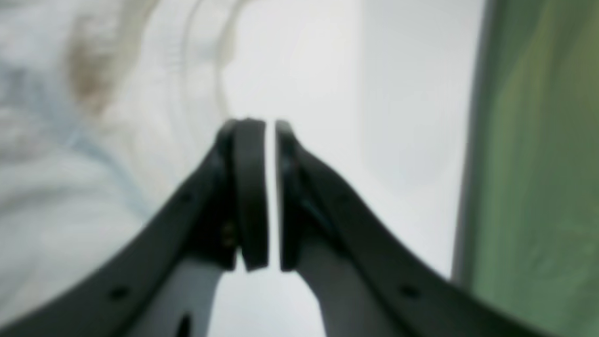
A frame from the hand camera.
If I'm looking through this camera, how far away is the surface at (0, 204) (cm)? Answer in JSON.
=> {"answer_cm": 16.3}
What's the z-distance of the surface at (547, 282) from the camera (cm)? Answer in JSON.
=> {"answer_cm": 27.8}
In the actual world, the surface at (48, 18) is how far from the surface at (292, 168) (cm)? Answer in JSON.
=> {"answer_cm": 16.6}
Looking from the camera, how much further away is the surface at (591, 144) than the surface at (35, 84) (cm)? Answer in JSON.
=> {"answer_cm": 12.6}
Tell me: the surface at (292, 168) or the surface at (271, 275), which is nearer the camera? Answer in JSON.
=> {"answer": "surface at (292, 168)"}
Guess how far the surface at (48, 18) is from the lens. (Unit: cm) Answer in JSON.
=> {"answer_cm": 17.2}
